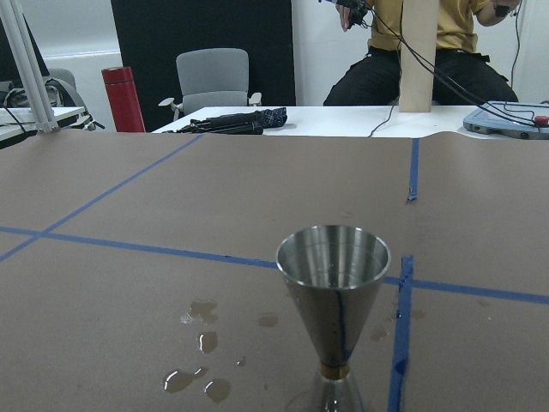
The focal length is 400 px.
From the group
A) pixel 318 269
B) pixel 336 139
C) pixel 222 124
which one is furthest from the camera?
pixel 222 124

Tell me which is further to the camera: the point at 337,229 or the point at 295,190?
the point at 295,190

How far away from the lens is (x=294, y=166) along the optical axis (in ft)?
1.948

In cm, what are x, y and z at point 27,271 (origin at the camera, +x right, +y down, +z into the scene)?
(-24.6, 6.3, 39.5)

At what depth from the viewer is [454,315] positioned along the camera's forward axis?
11.53 inches

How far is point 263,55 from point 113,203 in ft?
6.868

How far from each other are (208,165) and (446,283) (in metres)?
0.413

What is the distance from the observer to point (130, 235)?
445 mm

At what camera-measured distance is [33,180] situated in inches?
25.03

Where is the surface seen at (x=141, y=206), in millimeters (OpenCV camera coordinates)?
(-172, -2, 511)

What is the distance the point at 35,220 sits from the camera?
0.500 m

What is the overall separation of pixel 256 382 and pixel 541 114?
41.14 inches

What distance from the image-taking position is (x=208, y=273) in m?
0.366

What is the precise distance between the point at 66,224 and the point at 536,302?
1.600 ft

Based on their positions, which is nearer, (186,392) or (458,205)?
(186,392)

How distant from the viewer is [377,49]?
162.0cm

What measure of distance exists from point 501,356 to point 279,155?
45.2 centimetres

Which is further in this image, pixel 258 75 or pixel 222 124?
pixel 258 75

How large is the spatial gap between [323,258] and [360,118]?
1.094 meters

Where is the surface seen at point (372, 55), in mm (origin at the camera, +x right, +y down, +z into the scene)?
(387, -606, 1582)

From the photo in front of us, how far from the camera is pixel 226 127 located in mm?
1081

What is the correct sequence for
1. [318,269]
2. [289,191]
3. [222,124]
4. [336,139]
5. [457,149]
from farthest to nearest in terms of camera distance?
1. [222,124]
2. [336,139]
3. [457,149]
4. [289,191]
5. [318,269]

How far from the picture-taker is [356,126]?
112.9cm
